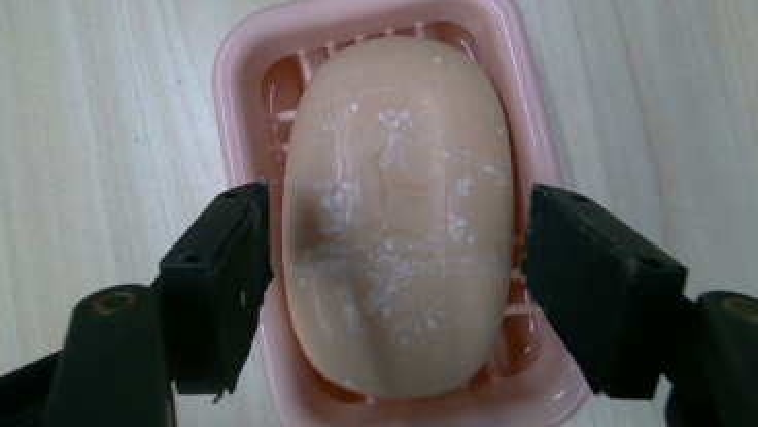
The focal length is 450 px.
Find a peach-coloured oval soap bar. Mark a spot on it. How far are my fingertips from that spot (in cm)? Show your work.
Where the fingertips would meet: pixel (388, 205), depth ≈ 11.2 cm
Peach-coloured oval soap bar: pixel (398, 205), depth ≈ 10.4 cm
Ahead = object depth − fingertip depth = 10.4 − 11.2 = -0.8 cm
Right of the fingertips ≈ 0.2 cm
Down from the fingertips ≈ -0.1 cm
Straight-line distance = √(ahead² + right² + down²) = √((-0.8)² + 0.2² + (-0.1)²) = 0.8 cm
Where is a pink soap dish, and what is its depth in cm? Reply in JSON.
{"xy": [443, 5], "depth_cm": 11.9}
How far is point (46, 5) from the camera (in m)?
0.165
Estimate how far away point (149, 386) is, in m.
0.050
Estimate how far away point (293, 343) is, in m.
0.119
